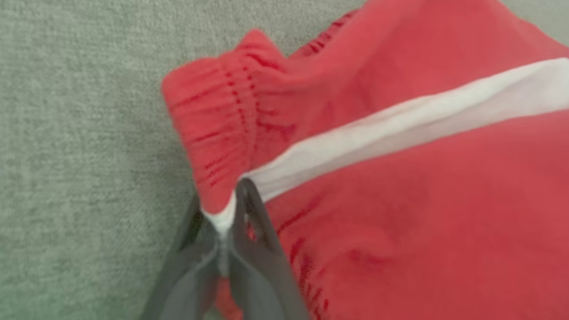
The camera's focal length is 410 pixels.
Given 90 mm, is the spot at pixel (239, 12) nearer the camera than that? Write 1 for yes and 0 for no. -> 0
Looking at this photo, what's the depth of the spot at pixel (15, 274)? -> The distance from the camera to the spot at pixel (15, 274) is 2.8 in.
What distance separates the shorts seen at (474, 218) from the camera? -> From the viewpoint of this photo, the shorts seen at (474, 218) is 5.4 in away.
